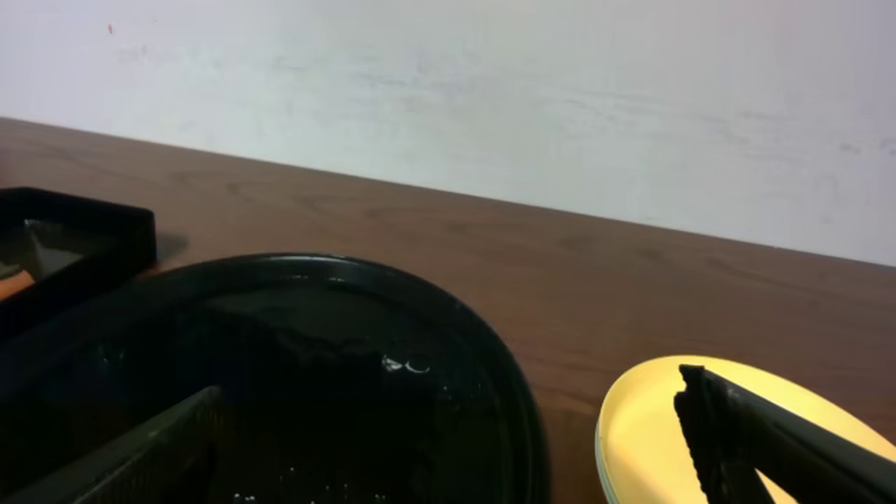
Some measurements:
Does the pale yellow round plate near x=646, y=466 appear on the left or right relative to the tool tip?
right
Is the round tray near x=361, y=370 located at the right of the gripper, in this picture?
No
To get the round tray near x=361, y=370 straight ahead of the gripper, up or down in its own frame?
In the end effector's frame, pointing straight at the round tray near x=361, y=370 requires the gripper to move down.
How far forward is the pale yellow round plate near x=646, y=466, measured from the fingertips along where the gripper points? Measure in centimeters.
The pale yellow round plate near x=646, y=466: 12.6 cm.
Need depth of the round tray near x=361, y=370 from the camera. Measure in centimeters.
The camera is 33.1 cm from the round tray near x=361, y=370.
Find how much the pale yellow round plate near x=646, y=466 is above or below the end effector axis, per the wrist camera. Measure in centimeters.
Nudge it 16.5 cm down.
